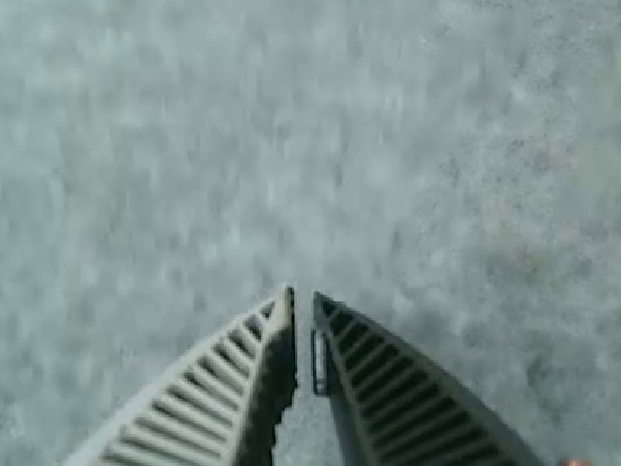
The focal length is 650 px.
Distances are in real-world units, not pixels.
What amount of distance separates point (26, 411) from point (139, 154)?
0.076 meters

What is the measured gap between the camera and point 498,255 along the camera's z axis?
0.184 metres

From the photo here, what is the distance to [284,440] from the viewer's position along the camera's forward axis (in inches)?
6.27

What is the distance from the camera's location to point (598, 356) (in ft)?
0.557

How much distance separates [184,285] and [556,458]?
105mm

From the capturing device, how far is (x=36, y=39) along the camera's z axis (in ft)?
0.713

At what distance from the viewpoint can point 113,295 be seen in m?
0.176

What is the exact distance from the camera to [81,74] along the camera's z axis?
0.693ft

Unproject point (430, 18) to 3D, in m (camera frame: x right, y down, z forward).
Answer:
(0.043, -0.076, 0.228)

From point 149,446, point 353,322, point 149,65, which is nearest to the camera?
point 149,446

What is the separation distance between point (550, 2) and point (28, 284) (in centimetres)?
19.7

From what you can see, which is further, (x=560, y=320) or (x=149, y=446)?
(x=560, y=320)

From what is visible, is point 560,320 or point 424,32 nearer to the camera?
point 560,320

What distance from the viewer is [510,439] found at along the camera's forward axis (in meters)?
0.086

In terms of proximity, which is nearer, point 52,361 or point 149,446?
point 149,446

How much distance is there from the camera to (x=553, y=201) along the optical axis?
0.193 meters

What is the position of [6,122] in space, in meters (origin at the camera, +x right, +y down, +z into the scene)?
(-0.089, -0.033, 0.202)

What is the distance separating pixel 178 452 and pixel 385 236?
108mm

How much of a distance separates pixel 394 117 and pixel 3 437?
0.137m

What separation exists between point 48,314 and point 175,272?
32 millimetres

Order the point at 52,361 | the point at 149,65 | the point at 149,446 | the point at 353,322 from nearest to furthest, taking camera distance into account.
the point at 149,446 < the point at 353,322 < the point at 52,361 < the point at 149,65

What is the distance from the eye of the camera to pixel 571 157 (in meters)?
0.201

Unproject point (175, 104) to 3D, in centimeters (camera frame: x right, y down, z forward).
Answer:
(-4.1, -4.0, 20.6)
